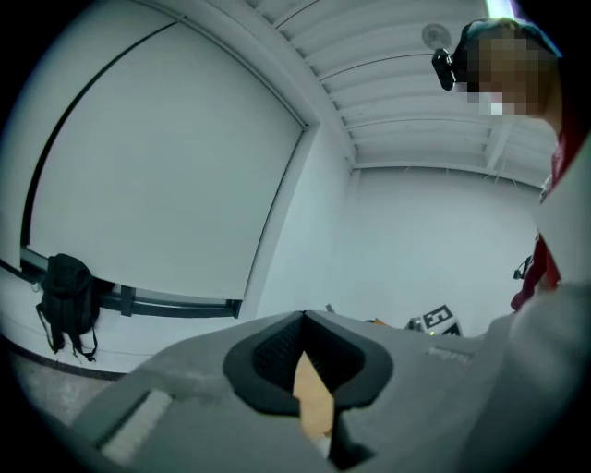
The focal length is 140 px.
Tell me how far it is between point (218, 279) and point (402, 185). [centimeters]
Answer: 233.3 centimeters
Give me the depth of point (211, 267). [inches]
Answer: 35.5 inches
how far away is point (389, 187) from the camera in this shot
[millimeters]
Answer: 1656 millimeters
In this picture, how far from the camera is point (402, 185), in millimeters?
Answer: 1553 millimeters
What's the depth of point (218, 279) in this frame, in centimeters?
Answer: 95.1 centimeters
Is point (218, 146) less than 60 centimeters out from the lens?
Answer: no
